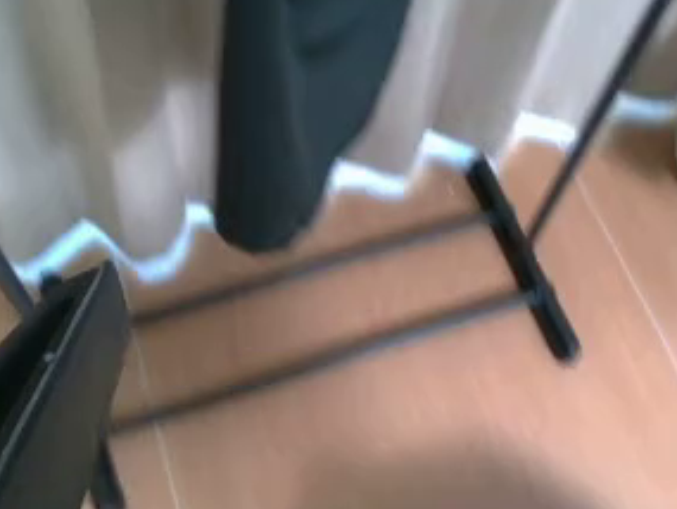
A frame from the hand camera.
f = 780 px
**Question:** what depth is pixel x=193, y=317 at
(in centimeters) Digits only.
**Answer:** 124

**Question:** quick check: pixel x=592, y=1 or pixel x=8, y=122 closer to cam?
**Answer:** pixel x=8, y=122

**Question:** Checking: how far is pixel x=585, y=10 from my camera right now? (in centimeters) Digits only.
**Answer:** 122

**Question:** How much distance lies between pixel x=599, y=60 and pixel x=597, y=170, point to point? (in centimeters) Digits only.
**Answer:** 22

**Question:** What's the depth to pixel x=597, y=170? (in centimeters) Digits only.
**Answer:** 144

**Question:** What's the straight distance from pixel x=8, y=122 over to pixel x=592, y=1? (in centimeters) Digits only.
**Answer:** 86

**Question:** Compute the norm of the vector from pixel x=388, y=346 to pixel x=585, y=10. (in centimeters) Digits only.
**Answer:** 61

